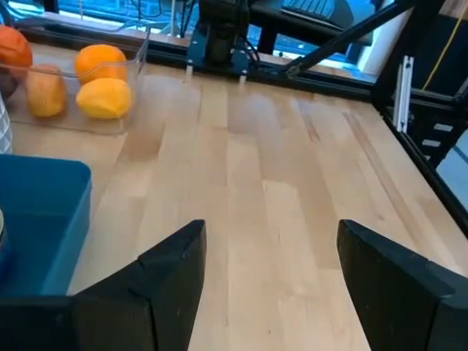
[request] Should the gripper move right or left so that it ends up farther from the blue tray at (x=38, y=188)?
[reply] right
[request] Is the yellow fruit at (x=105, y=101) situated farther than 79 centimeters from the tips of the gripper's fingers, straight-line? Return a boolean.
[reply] False
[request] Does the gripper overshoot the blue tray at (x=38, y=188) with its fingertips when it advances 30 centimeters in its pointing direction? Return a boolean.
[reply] True
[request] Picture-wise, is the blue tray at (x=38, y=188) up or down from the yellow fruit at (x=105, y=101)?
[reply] down
